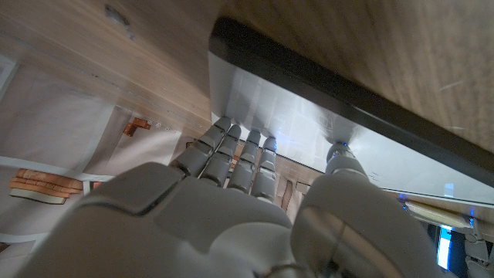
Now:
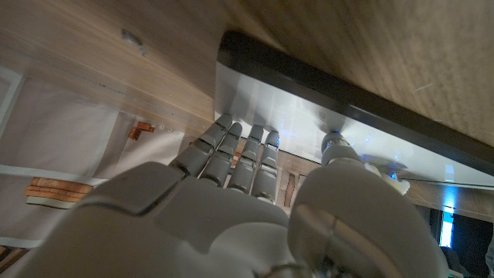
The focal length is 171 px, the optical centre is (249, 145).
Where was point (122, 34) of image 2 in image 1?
[105, 10]
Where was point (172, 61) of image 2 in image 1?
[163, 47]
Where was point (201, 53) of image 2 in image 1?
[193, 37]
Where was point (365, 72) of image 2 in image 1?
[382, 64]
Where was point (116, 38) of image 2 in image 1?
[101, 17]
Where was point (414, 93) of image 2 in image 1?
[437, 93]
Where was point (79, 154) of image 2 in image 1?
[70, 148]
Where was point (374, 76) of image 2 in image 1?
[392, 70]
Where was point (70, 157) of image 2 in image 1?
[60, 149]
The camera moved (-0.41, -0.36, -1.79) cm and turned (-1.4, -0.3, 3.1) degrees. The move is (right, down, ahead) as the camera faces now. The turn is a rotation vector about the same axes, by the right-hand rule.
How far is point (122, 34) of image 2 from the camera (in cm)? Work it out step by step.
In image 1: (105, 10)
Lens distortion: small, but non-square pixels can throw off triangulation
Estimated depth ≈ 14.8 cm
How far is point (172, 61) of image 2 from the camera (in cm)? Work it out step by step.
In image 1: (163, 47)
Lens distortion: small, but non-square pixels can throw off triangulation
Estimated depth ≈ 16.9 cm
